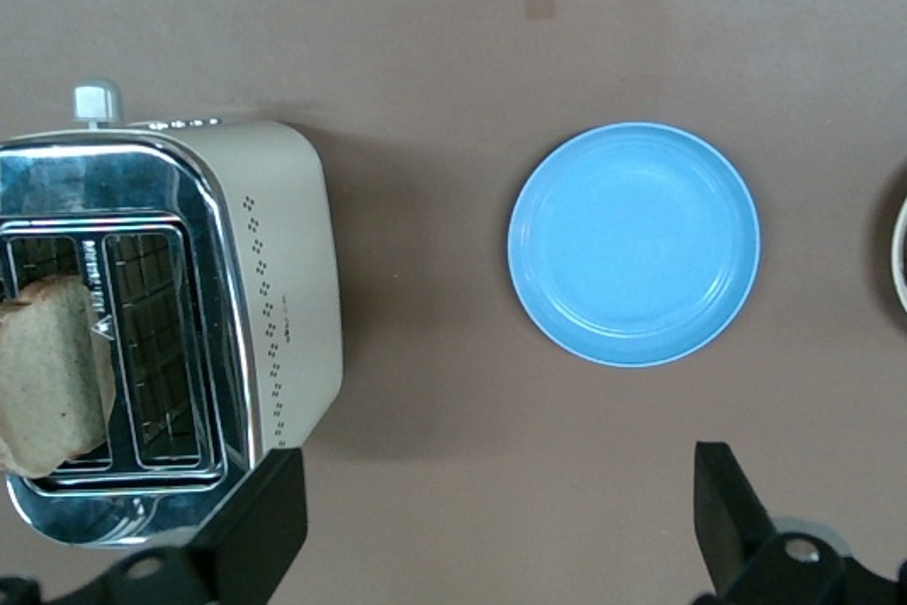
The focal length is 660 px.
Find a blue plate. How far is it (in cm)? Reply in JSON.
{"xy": [632, 250], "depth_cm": 53.4}
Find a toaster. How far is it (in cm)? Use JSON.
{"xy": [191, 225], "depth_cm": 35.4}
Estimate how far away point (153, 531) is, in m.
0.391
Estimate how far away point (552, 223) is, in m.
0.529
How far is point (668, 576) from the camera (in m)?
0.597
